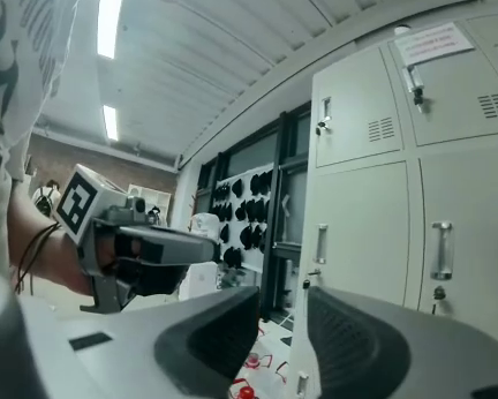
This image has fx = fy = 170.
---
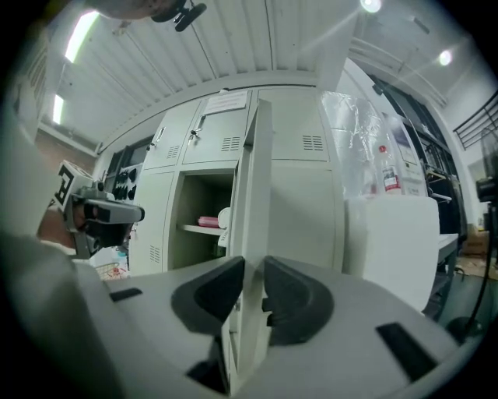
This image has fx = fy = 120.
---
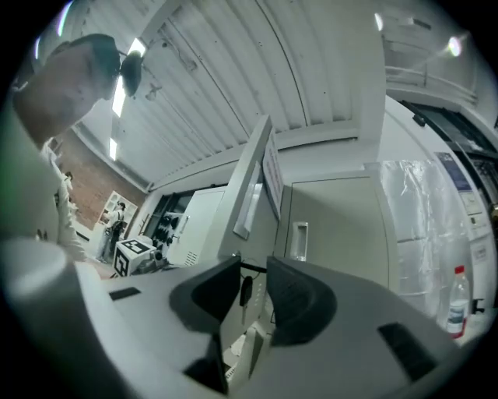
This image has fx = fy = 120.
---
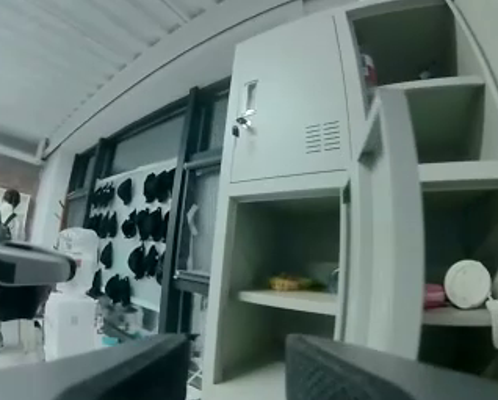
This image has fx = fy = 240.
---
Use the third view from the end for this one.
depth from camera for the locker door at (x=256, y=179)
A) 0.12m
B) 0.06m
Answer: A
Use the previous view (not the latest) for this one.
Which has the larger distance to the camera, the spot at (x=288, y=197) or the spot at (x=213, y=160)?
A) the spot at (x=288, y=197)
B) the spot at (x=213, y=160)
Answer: B
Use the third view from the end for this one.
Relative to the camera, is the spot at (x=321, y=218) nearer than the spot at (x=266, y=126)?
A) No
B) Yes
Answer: A
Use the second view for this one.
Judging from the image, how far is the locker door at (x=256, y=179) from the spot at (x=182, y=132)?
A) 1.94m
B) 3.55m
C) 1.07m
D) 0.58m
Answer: D
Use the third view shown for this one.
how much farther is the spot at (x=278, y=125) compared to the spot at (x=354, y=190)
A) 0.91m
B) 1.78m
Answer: A
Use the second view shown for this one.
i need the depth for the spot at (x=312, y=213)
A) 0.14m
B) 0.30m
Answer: B
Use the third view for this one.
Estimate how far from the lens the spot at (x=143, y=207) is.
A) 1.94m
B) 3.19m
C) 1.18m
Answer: B
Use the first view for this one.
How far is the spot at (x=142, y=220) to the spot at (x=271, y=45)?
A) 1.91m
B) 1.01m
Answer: A
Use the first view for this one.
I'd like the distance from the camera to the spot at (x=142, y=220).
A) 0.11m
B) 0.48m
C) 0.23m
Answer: C
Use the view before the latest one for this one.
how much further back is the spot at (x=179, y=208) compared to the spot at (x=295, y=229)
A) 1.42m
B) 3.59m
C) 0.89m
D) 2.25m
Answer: D
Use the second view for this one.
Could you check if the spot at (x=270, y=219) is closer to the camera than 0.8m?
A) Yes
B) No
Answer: A
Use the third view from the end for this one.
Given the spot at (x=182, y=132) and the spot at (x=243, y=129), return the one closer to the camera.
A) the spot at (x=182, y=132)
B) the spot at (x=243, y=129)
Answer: B
